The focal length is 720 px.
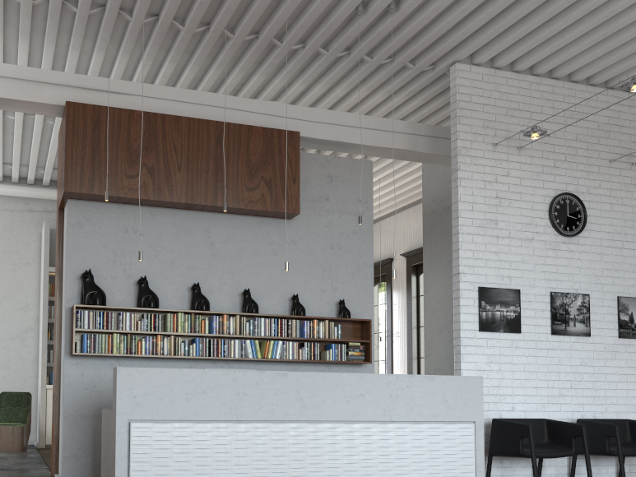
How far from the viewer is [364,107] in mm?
9549

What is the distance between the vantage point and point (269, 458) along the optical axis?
19.3 feet

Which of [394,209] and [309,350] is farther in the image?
[394,209]

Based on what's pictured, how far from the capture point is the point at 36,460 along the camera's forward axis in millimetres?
9040

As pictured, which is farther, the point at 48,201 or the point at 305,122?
the point at 48,201

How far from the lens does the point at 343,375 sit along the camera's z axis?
6.35m

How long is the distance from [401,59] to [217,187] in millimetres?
2434

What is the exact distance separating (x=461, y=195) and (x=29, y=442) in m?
8.27

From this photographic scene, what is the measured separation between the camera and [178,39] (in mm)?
7714

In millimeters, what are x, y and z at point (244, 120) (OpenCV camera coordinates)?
(-810, -1306, 8289)

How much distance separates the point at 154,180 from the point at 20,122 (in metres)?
3.33

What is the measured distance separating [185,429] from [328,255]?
3.35m

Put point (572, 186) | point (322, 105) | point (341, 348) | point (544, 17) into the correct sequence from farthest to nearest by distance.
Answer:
point (322, 105), point (572, 186), point (341, 348), point (544, 17)

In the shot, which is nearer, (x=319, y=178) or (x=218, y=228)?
(x=218, y=228)

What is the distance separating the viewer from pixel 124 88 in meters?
7.78

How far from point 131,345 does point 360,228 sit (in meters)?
3.10

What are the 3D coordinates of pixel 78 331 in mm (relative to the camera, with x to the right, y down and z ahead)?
(-2422, 924, 7042)

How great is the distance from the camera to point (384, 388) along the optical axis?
6491mm

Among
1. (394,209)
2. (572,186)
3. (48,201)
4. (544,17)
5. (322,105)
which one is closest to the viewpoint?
(544,17)

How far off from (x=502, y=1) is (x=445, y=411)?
379 centimetres

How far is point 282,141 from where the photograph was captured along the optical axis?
8.21 meters

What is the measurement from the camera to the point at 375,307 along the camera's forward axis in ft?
50.7

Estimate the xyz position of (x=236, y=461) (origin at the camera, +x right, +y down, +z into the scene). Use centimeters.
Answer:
(-68, 184, 577)
